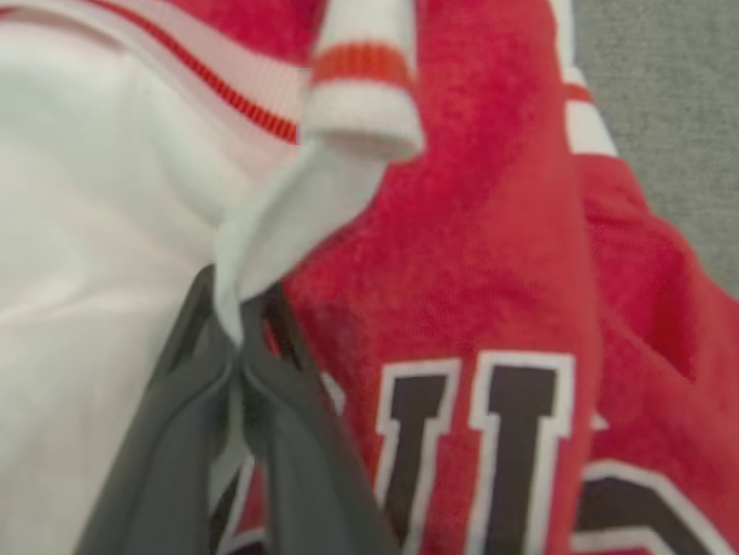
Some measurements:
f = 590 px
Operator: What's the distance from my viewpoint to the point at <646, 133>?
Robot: 5.8 in
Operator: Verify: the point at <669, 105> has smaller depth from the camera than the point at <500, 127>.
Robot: no
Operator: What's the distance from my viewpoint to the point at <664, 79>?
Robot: 6.0 in
